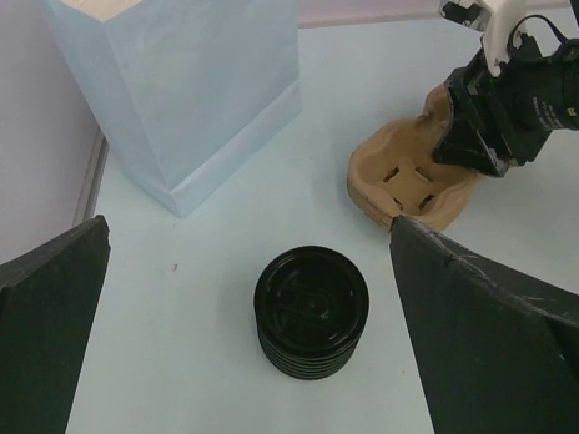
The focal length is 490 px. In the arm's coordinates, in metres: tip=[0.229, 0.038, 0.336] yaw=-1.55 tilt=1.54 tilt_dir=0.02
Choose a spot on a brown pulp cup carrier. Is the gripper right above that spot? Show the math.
Brown pulp cup carrier: pixel (396, 180)
Where the gripper would land: (300, 427)
Gap right in the picture: about 0.115 m
Gap up in the picture: about 0.220 m
Picture right, in the arm's axes = (cos(yaw), sin(yaw)) = (cos(-1.55), sin(-1.55)) = (0.021, -1.000)
Picture up, in the arm's axes = (-sin(yaw), cos(yaw)) = (1.000, 0.021)
Move = gap right * picture right + gap up * picture up = 0.115 * (0.021, -1.000) + 0.220 * (1.000, 0.021) = (0.222, -0.110) m
Target = tip + move = (0.229, 0.038) + (0.222, -0.110) = (0.451, -0.072) m
Distance to move = sqrt(0.222^2 + (-0.110)^2) = 0.248 m
Lined up (within 0.02 m)? 0.248 >= 0.02, so no
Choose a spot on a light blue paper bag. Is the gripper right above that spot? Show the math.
Light blue paper bag: pixel (171, 13)
Where the gripper would land: (300, 427)
Gap right in the picture: about -0.068 m
Gap up in the picture: about 0.239 m
Picture right, in the arm's axes = (cos(yaw), sin(yaw)) = (cos(-1.55), sin(-1.55)) = (0.021, -1.000)
Picture up, in the arm's axes = (-sin(yaw), cos(yaw)) = (1.000, 0.021)
Move = gap right * picture right + gap up * picture up = -0.068 * (0.021, -1.000) + 0.239 * (1.000, 0.021) = (0.238, 0.073) m
Target = tip + move = (0.229, 0.038) + (0.238, 0.073) = (0.467, 0.111) m
Distance to move = sqrt(0.238^2 + 0.073^2) = 0.249 m
Lined up (within 0.02 m)? 0.249 >= 0.02, so no
